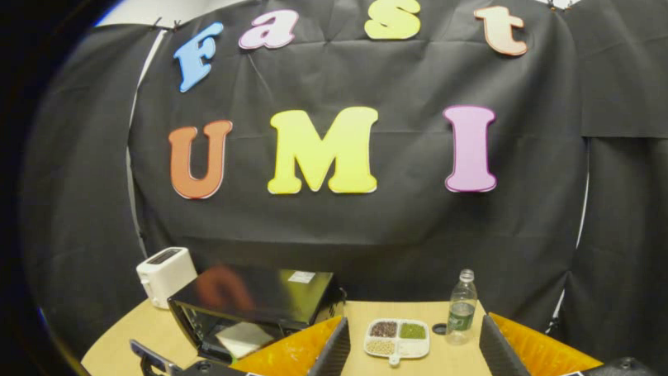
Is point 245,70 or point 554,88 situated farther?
point 245,70

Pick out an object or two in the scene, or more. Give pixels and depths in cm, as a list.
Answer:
- divided snack dish [398, 337]: 55.6 cm
- oven [250, 303]: 47.6 cm
- bottle [461, 308]: 47.3 cm

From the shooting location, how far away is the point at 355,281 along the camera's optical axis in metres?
0.778

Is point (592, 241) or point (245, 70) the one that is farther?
point (245, 70)

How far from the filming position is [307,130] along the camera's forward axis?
2.605ft

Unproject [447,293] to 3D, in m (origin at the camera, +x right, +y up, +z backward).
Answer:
(0.347, -0.380, -0.714)

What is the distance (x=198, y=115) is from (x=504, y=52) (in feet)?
3.574

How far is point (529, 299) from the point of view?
25.31 inches

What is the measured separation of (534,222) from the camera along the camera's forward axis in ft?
2.081

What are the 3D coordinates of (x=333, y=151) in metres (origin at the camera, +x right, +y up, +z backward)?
(-0.006, 0.121, -0.778)

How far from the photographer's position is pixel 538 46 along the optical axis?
1.908ft

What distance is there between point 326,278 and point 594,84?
1.050m

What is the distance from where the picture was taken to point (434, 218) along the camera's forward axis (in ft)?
2.344

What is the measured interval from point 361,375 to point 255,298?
0.993 feet

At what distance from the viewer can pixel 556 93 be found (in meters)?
0.587

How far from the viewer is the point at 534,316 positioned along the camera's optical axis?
0.637 m

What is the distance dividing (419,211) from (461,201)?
0.131 m
